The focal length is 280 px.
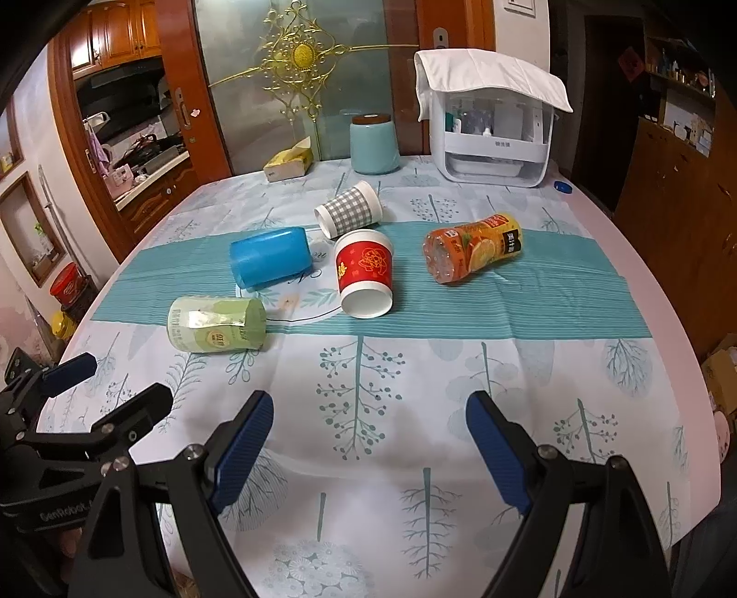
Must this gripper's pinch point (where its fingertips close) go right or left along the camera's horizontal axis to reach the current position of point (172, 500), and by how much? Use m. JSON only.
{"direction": "left", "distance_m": 0.055}

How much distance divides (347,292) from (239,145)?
74.7 centimetres

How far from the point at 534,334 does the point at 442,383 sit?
124 mm

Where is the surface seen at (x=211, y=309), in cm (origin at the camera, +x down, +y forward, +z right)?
(-0.7, 25.5, -16.0)

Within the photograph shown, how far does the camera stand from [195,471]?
6.4 centimetres

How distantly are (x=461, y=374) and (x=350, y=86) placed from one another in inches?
29.31

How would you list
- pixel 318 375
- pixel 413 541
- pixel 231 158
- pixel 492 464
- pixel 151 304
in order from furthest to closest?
pixel 231 158
pixel 151 304
pixel 318 375
pixel 413 541
pixel 492 464

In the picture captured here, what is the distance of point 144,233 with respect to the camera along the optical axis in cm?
112.9

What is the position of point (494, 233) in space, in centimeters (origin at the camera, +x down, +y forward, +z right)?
(-10.0, 30.5, 14.9)

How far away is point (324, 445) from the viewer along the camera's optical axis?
0.720 feet

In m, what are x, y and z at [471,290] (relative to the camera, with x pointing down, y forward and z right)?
(-0.032, 0.323, 0.122)

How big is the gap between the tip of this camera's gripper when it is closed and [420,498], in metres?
0.124

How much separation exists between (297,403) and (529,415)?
0.216m

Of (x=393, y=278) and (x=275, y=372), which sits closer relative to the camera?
(x=275, y=372)

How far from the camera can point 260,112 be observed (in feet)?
2.000

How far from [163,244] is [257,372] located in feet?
1.569

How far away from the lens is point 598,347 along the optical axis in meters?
0.247

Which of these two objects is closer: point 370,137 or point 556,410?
point 556,410

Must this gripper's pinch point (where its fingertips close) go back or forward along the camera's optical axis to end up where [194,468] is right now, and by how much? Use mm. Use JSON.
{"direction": "back", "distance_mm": 65}

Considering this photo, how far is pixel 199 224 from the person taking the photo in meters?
0.528

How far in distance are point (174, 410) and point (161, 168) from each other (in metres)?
1.729

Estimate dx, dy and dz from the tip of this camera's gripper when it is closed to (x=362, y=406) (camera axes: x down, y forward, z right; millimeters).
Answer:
(44, 113, -7)

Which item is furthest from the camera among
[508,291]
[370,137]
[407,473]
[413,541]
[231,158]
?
[231,158]

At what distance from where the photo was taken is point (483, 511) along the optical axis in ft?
0.553

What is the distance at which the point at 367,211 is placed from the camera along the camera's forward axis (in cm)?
38.9

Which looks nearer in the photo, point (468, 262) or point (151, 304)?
point (468, 262)

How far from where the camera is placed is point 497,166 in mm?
489
